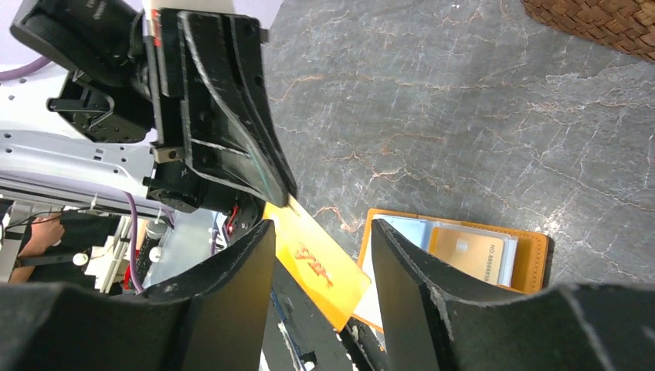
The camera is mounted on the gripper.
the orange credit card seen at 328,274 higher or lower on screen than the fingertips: lower
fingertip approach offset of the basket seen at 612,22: 4.1 inches
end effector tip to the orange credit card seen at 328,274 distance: 1.9 inches
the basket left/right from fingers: 6.2 inches right
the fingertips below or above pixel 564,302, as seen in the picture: above
